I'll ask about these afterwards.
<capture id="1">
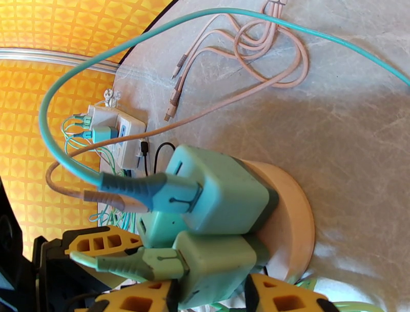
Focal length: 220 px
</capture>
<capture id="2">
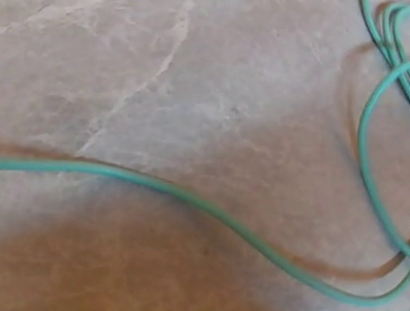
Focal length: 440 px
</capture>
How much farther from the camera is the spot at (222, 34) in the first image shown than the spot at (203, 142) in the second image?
4.1 cm
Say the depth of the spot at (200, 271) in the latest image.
14.3 cm
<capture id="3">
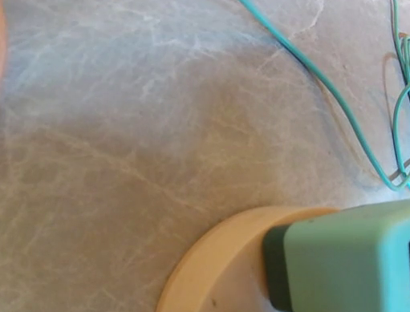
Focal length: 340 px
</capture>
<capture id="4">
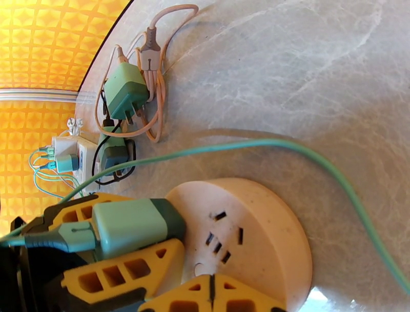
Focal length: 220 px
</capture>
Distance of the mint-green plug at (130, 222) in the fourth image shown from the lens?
9.3 cm
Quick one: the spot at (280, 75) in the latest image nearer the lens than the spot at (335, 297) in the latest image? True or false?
false
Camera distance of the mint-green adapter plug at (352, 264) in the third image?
6.3 cm
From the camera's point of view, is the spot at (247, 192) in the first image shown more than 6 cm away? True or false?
true
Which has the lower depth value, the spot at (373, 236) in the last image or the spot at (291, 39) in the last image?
the spot at (373, 236) in the last image
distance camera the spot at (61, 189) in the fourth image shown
61.2 cm
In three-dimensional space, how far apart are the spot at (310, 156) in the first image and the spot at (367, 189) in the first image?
4.3 cm
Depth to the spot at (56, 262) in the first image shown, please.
10.4 cm
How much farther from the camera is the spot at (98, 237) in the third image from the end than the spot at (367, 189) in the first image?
4.5 cm
